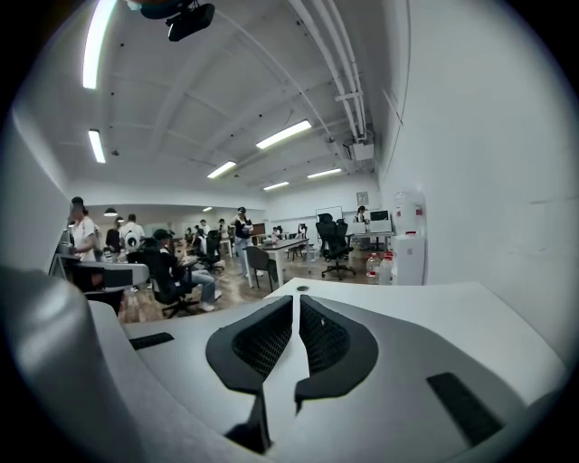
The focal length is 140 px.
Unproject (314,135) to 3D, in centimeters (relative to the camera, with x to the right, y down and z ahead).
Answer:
(44.9, -244.7, 308.6)

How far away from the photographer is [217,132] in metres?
2.71

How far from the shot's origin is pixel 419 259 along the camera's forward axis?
105.2cm

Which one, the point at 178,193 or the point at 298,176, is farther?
the point at 298,176

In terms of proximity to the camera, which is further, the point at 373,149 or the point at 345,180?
the point at 345,180

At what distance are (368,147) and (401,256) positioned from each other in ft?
9.43

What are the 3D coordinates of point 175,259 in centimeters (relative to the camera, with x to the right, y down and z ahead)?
(-158.2, 38.4, 141.6)

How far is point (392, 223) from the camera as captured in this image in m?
2.78

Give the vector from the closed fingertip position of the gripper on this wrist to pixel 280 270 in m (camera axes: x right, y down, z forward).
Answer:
(-0.244, 0.553, 1.891)

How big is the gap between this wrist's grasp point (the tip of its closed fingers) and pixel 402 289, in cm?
58.6

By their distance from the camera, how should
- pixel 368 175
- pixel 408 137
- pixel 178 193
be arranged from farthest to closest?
pixel 368 175
pixel 178 193
pixel 408 137

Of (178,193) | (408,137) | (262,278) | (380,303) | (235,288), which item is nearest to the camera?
(380,303)

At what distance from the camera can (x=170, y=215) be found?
12.228 feet

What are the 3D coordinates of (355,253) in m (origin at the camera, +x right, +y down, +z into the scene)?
(1.789, 0.712, 3.997)

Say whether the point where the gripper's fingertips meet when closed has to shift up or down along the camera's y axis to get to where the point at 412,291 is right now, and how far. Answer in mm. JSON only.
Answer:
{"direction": "down", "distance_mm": 188}

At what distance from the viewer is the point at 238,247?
288.2 centimetres

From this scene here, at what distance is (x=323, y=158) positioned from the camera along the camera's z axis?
4345 millimetres

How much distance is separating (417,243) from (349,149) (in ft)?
9.62

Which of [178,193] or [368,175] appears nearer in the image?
[178,193]

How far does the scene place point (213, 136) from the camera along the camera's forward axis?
2804 millimetres

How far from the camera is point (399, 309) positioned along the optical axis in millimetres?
345

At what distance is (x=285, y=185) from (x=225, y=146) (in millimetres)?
2943

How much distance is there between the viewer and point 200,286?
7.700 feet

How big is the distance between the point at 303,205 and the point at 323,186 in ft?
3.66

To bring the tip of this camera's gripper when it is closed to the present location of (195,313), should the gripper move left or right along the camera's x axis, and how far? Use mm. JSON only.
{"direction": "left", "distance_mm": 1364}

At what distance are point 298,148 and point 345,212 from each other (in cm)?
287.4

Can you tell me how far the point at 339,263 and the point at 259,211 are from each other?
442.0 cm
